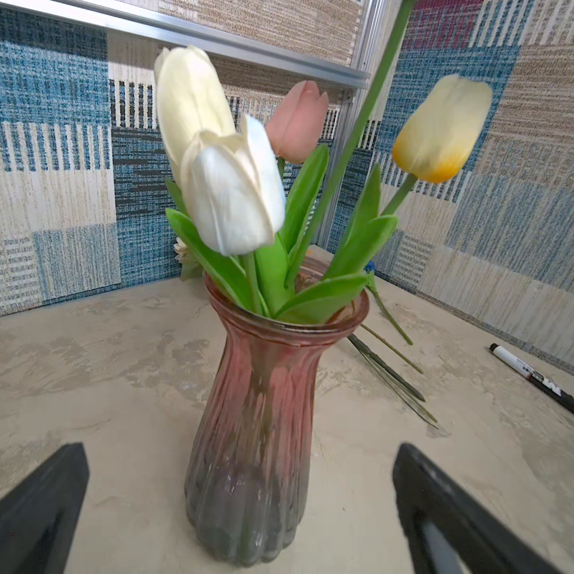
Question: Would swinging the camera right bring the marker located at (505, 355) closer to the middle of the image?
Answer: Yes

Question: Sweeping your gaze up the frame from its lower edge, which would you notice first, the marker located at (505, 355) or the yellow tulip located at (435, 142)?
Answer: The marker

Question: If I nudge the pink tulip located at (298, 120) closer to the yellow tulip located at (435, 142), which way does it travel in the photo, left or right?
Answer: Right

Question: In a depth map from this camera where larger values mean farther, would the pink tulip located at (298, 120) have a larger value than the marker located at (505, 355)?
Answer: No

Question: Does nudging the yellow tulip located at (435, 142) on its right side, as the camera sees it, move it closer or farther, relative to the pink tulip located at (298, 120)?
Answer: Closer

